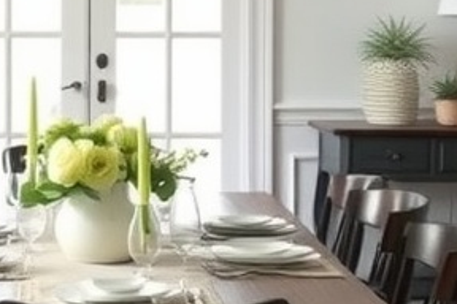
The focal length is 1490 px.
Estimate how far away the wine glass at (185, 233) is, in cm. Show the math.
Edges: (180, 179), (186, 274)
Physical span ≈ 24.4 cm
Apparent span = √((186 − 180)² + (274 − 179)²) = 95 px
Depth = focal length × physical span / apparent span = 1490 × 24.4 / 95 = 382.7 cm
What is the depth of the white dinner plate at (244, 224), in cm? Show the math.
Edges: (203, 225), (296, 226)
Physical span ≈ 23.3 cm
Apparent span = √((296 − 203)² + (226 − 225)²) = 93 px
Depth = focal length × physical span / apparent span = 1490 × 23.3 / 93 = 373.3 cm
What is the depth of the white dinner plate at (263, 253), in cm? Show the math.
Edges: (205, 255), (320, 255)
Physical span ≈ 26.2 cm
Apparent span = 320 − 205 = 115 px
Depth = focal length × physical span / apparent span = 1490 × 26.2 / 115 = 339.5 cm
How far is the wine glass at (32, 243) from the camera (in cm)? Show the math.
Edges: (27, 207), (27, 275)
Physical span ≈ 16.2 cm
Apparent span = 275 − 207 = 68 px
Depth = focal length × physical span / apparent span = 1490 × 16.2 / 68 = 355.0 cm
